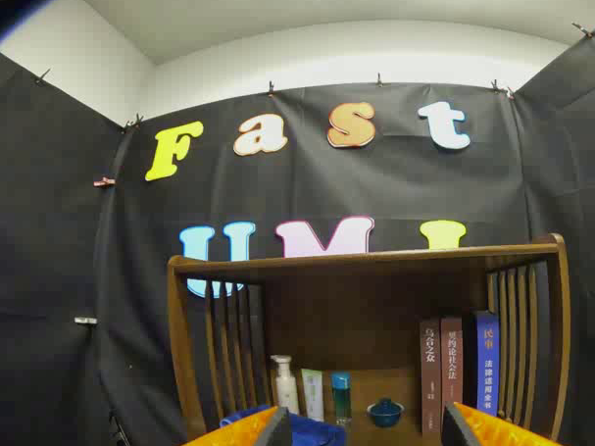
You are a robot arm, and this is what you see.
Between pixel <322, 258> and pixel <333, 97>, the one lying at greater depth is pixel <333, 97>.
Between pixel <118, 336> and pixel <172, 311>, the one lying at greater depth is pixel <118, 336>.
Between pixel <405, 379> and pixel <150, 401>, the one lying at greater depth is pixel <150, 401>.
Pixel <121, 291> has a depth from the camera of 1223 millimetres.
A straight line from pixel <150, 401> to pixel <333, 97> would be 1733 millimetres long.
Between pixel <118, 336> and pixel <172, 311>, the distance is 1014 millimetres.
